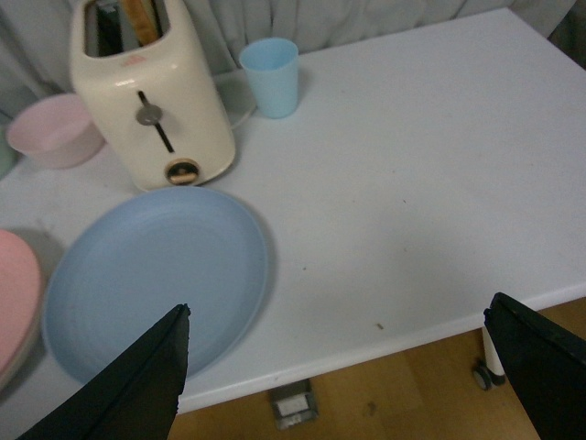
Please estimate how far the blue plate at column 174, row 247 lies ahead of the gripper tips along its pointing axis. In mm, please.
About 264 millimeters along the axis.
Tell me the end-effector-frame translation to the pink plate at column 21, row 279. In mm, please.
The TCP reaches the pink plate at column 21, row 279 after a tool-frame translation of 306 millimeters to the left, 180 millimeters down and 235 millimeters forward.
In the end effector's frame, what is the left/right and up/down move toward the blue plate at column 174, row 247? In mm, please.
The gripper should go 142 millimeters to the left and 156 millimeters down.
